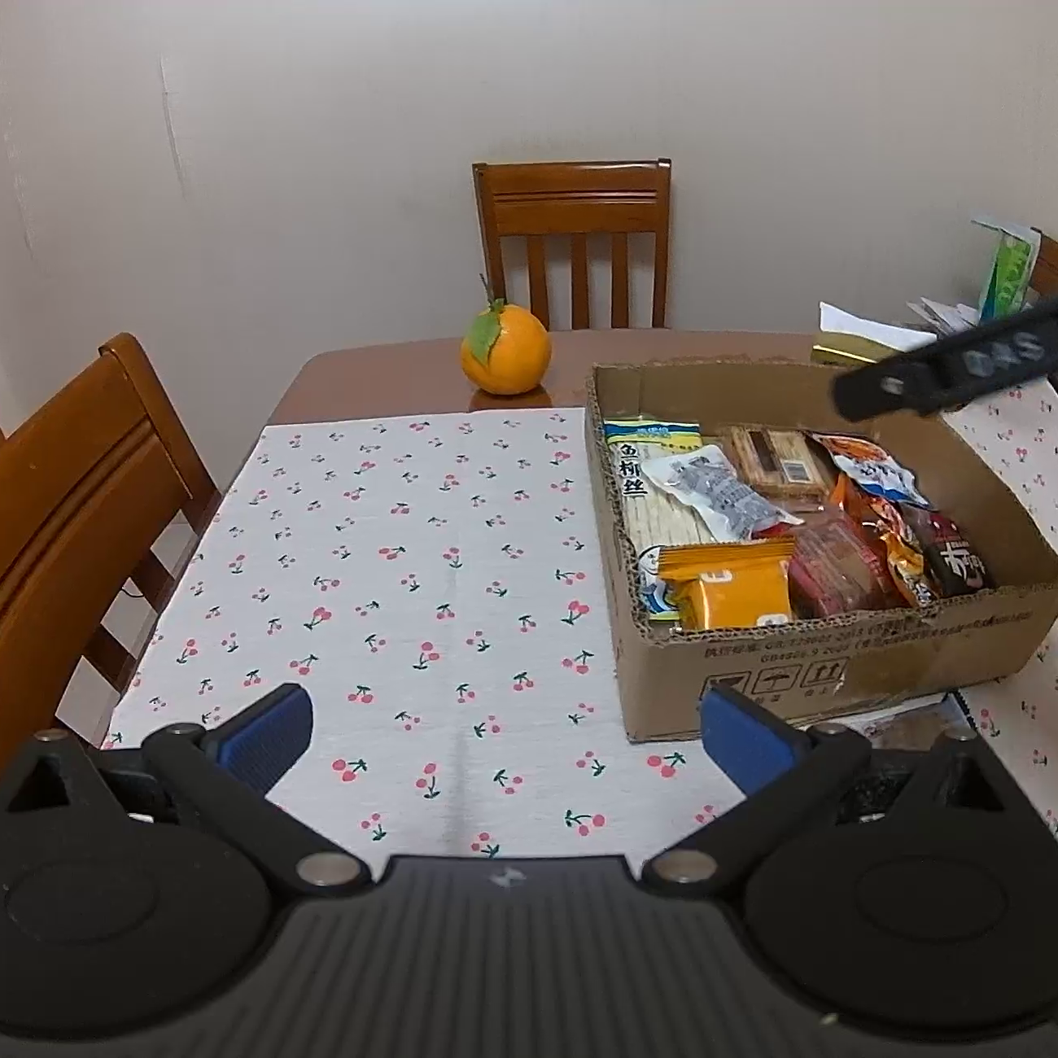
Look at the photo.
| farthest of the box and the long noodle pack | long noodle pack |
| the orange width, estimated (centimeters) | 8 |
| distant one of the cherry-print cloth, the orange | orange |
